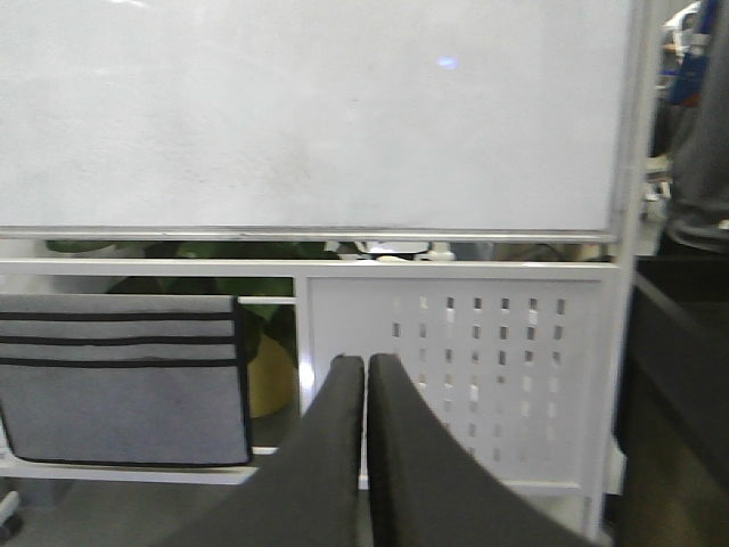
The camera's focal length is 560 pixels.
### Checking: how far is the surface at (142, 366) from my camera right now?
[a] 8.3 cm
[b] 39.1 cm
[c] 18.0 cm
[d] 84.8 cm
d

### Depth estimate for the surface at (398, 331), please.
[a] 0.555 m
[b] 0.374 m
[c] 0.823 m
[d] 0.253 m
c

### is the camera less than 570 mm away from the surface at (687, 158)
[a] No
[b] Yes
a

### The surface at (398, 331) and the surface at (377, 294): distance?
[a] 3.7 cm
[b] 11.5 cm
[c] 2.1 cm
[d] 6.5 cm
d

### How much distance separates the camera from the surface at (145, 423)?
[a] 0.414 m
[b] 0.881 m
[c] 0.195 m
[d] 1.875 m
b

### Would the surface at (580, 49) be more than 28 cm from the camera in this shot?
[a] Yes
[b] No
a

